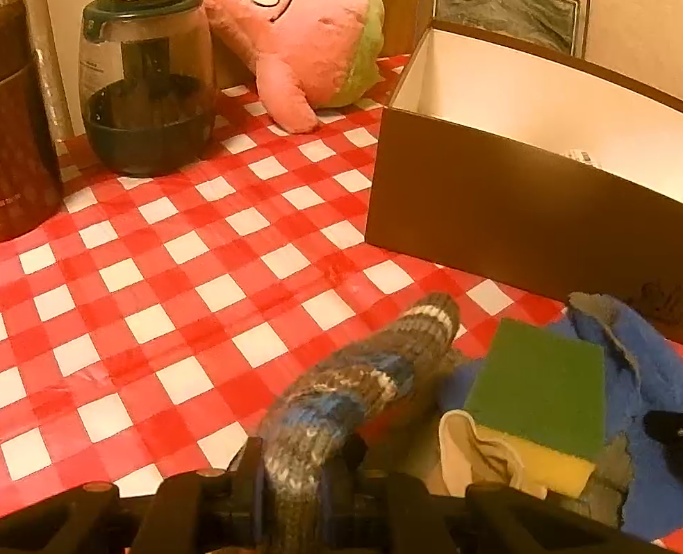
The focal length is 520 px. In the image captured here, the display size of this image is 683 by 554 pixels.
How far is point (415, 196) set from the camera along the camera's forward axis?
1.167 feet

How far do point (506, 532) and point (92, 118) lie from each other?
0.44 meters

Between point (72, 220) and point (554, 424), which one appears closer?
point (554, 424)

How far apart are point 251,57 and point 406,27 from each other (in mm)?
291

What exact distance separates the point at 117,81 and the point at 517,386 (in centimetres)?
36.6

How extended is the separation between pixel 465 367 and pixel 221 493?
23.0 cm

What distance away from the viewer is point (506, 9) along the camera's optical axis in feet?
1.76

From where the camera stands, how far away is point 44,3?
3.074 ft

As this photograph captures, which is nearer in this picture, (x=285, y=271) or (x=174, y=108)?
(x=285, y=271)

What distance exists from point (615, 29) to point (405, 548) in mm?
679

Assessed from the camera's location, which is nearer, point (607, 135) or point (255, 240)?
point (255, 240)

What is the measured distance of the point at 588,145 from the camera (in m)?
0.52

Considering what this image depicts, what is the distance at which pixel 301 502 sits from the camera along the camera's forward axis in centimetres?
10.6

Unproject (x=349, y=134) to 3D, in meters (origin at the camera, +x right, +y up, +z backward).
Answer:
(0.009, 0.145, -0.512)

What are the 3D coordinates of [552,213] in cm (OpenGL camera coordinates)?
(14.2, 4.5, -32.8)

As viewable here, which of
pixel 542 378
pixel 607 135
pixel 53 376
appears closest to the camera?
pixel 542 378

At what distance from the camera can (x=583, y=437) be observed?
8.46 inches

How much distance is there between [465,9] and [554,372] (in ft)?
1.50

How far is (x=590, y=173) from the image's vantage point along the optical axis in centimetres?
29.8

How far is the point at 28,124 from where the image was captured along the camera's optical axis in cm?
34.3

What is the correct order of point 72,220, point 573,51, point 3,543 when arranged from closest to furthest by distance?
point 3,543 < point 72,220 < point 573,51

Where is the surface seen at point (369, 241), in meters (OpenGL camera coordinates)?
(0.021, 0.027, -0.396)

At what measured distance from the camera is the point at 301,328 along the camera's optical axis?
13.32 inches
